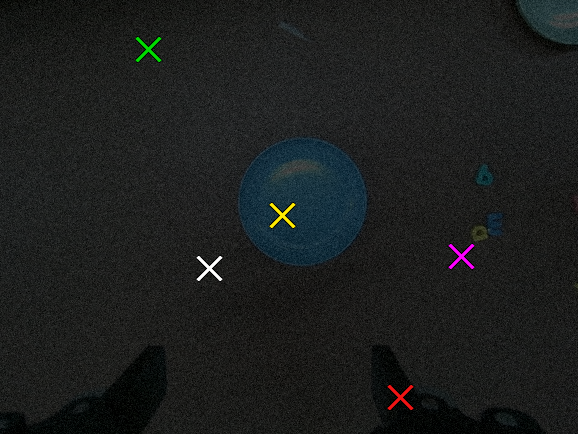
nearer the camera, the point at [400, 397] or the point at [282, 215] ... point at [400, 397]
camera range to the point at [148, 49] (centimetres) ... 52.1
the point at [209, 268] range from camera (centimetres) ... 57.1
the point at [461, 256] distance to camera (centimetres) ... 58.3
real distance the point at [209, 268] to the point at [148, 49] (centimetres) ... 34.7
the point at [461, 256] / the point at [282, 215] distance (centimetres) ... 30.7
